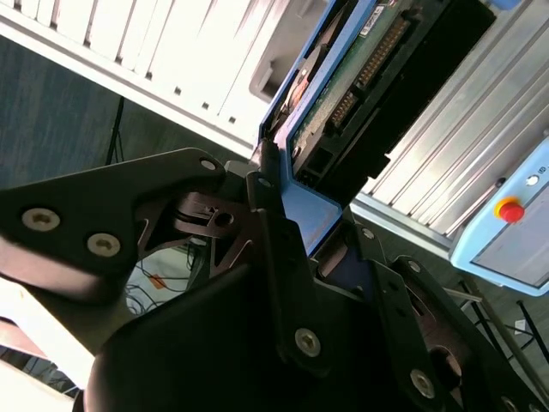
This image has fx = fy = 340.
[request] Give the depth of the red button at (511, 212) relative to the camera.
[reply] Depth: 47.2 centimetres.
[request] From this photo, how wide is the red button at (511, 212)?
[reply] About 2.8 centimetres across.
